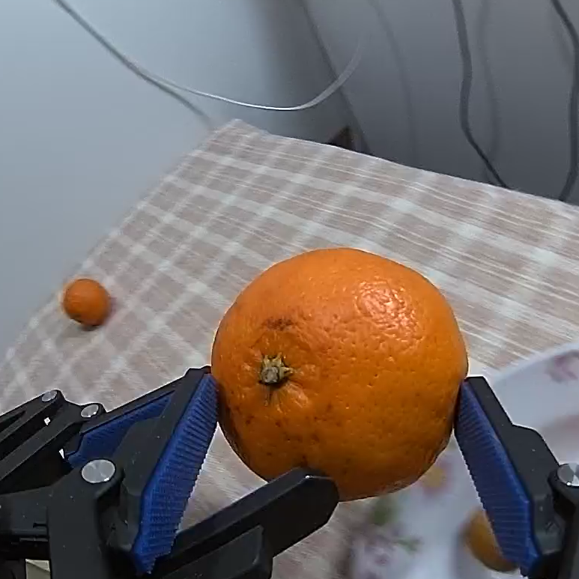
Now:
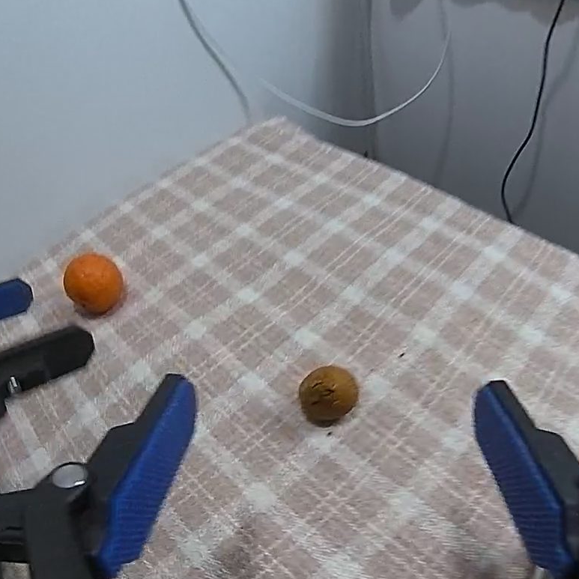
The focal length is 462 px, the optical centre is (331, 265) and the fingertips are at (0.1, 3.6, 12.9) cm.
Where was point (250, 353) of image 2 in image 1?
[196, 334]
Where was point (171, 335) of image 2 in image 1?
[140, 332]
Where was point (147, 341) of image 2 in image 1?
[125, 340]
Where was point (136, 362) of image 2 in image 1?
[116, 357]
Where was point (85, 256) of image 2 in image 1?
[74, 283]
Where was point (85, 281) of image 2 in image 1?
[74, 302]
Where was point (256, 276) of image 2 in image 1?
[203, 270]
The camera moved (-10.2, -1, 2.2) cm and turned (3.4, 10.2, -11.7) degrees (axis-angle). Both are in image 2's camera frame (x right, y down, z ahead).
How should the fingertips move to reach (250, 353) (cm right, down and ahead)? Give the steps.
Match in image 1: (196, 334)
Lens distortion: small
Corrected for the turn = (196, 334) rotated by (-3.4, -10.2, 11.7) degrees = (84, 328)
Disparity in x = 84 - 250 = -166 px
Pixels from centre = 84 - 331 = -247 px
Depth = (focal length * move right - pixels from centre * move ahead) / disparity = (462 * (-10.2) - (-247) * 2.2) / (-166) = (-4712.4 - (-543.4)) / (-166) = -4169 / (-166) = 25.1 cm
Right of the camera ≈ -4.5 cm
Down from the camera ≈ 4.9 cm
From the fingertips = (right, down, depth) - fingertips = (-4.5, 4.9, 25.1) - (0.1, 3.6, 12.9) = (-4.6, 1.3, 12.2) cm
Is that point where the fingertips would close? no
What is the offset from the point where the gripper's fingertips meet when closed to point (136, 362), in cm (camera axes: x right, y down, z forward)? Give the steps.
Match in image 1: (116, 357)
Lens distortion: too large to triangulate
Estimated depth ≈ 23.8 cm
Right of the camera ≈ -10.9 cm
Down from the camera ≈ 5.4 cm
From the fingertips = (right, down, depth) - fingertips = (-10.9, 5.4, 23.8) - (0.1, 3.6, 12.9) = (-11.0, 1.8, 10.9) cm
Is that point where the fingertips would close? no
